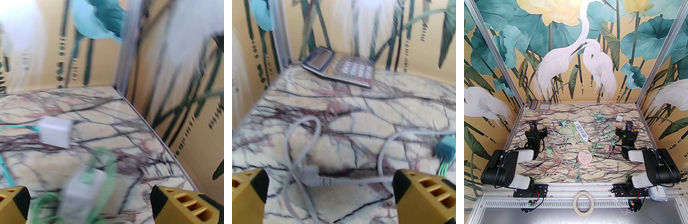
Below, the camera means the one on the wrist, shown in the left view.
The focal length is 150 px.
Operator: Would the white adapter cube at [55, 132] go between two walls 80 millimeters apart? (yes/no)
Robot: Yes.
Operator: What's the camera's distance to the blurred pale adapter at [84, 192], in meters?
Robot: 0.127 meters.
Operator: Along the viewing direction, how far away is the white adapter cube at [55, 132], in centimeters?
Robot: 23.6 centimeters.
